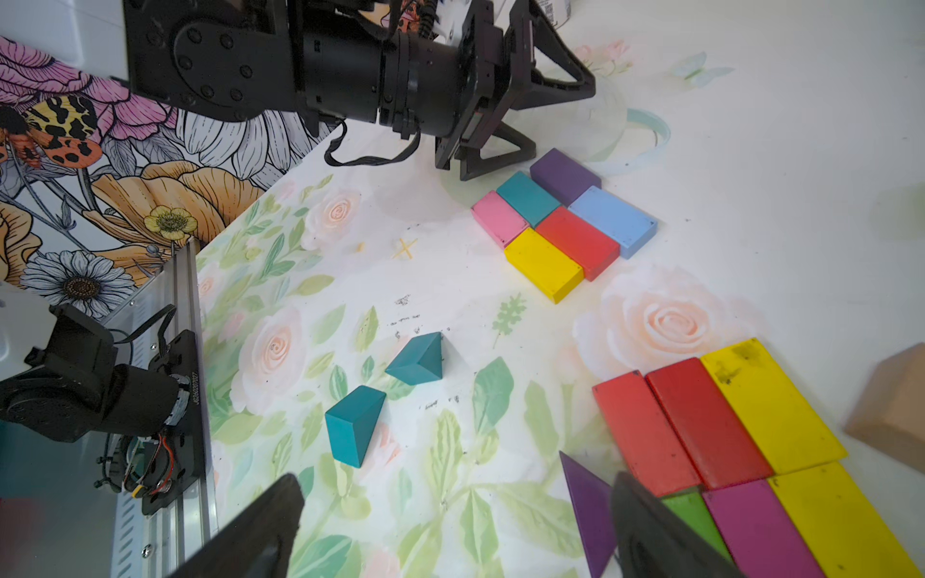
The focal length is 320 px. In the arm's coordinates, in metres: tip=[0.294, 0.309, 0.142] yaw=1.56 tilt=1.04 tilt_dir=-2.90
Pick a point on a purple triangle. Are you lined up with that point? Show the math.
Purple triangle: pixel (588, 511)
Where the gripper would land if lowered vertically: (539, 495)
Gap right in the image ≈ 0.029 m
Gap up in the image ≈ -0.007 m
Image right, in the arm's axes = (cos(yaw), sin(yaw)) = (cos(1.56), sin(1.56)) = (0.011, 1.000)
Image up, in the arm's axes = (-sin(yaw), cos(yaw)) = (-1.000, 0.011)
Move = gap right × image right + gap up × image up = 0.029 × (0.011, 1.000) + (-0.007) × (-1.000, 0.011) = (0.007, 0.029) m
Target = tip + move = (0.294, 0.309) + (0.007, 0.029) = (0.301, 0.338) m
Distance to move = √(0.007² + 0.029²) = 0.030 m
Lined up (within 0.02 m)? 0.030 ≥ 0.02, so no
